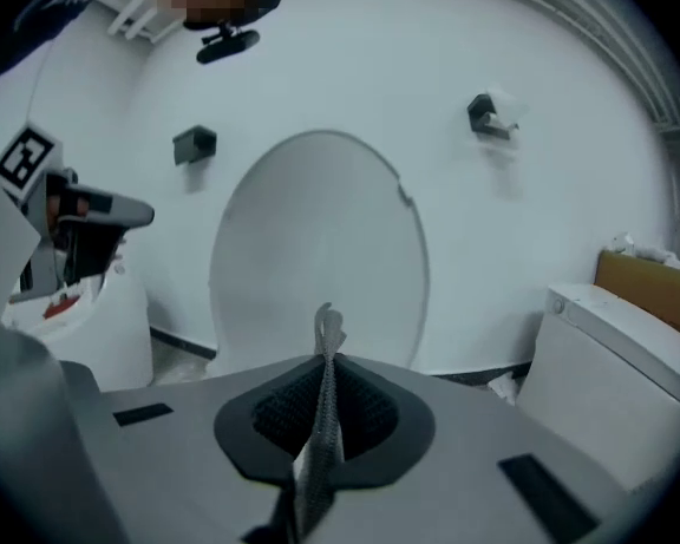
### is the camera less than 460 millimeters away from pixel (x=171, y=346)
no

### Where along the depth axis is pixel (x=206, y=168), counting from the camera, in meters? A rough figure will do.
0.58 meters

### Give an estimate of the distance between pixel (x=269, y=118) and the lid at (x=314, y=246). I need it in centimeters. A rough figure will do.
64 centimeters

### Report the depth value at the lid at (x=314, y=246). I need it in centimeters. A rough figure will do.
26 centimeters

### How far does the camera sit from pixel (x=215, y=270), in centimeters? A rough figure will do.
29 centimeters

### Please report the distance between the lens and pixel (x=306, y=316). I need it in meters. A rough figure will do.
0.27 meters

